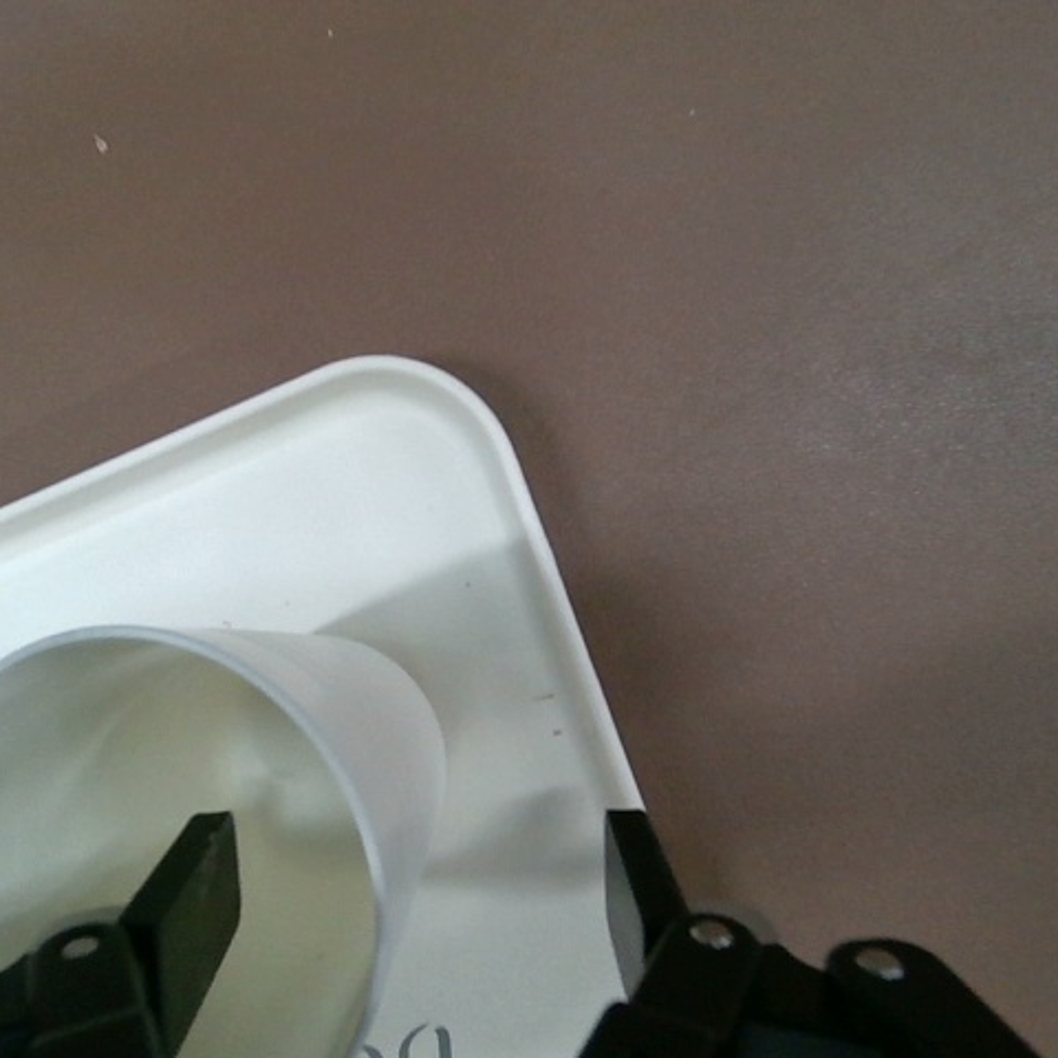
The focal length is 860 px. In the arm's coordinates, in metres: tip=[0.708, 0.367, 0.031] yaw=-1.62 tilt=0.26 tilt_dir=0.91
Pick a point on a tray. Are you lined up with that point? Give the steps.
Tray: pixel (208, 532)
Going straight down, the gripper lands at: (418, 843)
Offset right in the picture ≈ -0.060 m
Offset up in the picture ≈ 0.062 m
Picture right, in the arm's axes = (cos(yaw), sin(yaw)) = (cos(-1.62), sin(-1.62)) = (-0.049, -0.999)
Picture up, in the arm's axes = (-sin(yaw), cos(yaw)) = (0.999, -0.049)
Move = offset right × picture right + offset up × picture up = -0.060 × (-0.049, -0.999) + 0.062 × (0.999, -0.049) = (0.065, 0.057) m
Target = tip + move = (0.708, 0.367) + (0.065, 0.057) = (0.773, 0.424) m
Length of the move = √(0.065² + 0.057²) = 0.086 m
Lined up (within 0.02 m)? 0.086 ≥ 0.02, so no
